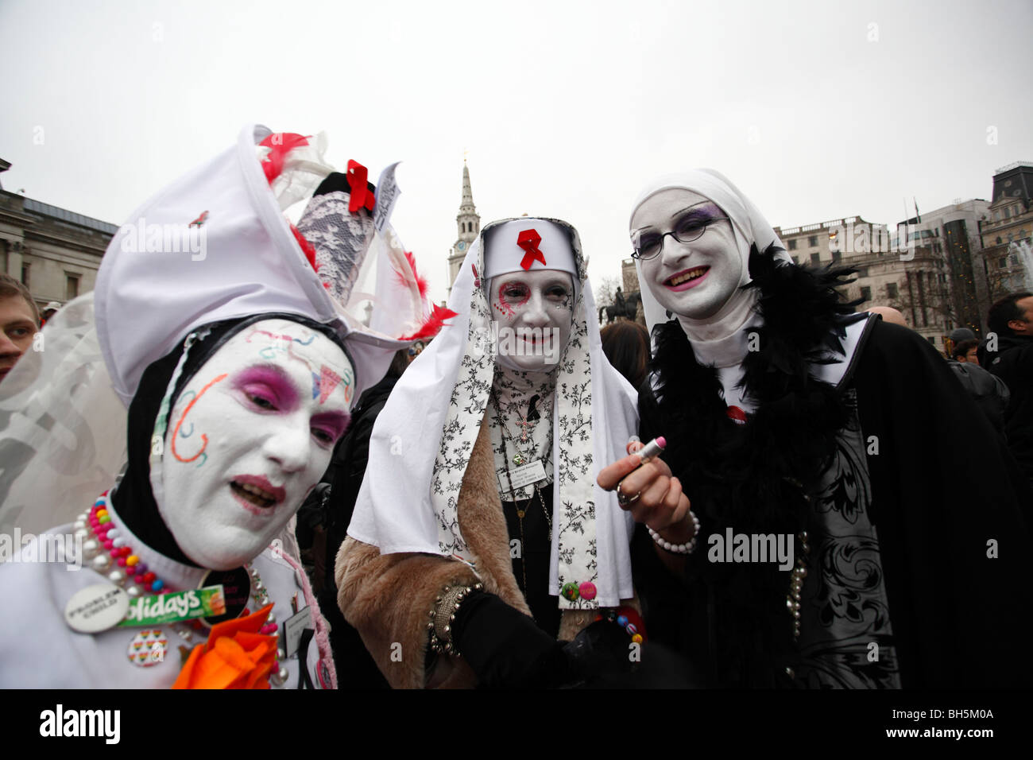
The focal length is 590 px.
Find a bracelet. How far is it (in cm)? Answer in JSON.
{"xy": [447, 616], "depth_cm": 72.6}
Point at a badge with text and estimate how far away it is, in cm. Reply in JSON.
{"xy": [175, 607], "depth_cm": 54.5}
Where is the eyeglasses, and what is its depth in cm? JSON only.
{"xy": [678, 233], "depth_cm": 79.7}
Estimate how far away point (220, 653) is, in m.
0.545
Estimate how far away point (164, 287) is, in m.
0.577
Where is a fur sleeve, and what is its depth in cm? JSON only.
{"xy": [399, 610], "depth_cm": 75.0}
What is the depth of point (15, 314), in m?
0.799
